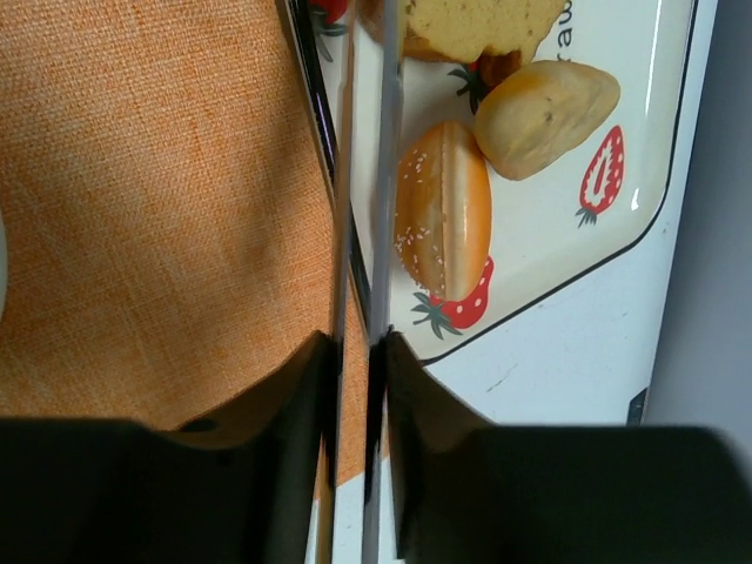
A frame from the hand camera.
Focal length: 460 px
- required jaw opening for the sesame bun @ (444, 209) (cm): 4.4
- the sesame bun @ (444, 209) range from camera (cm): 20.2
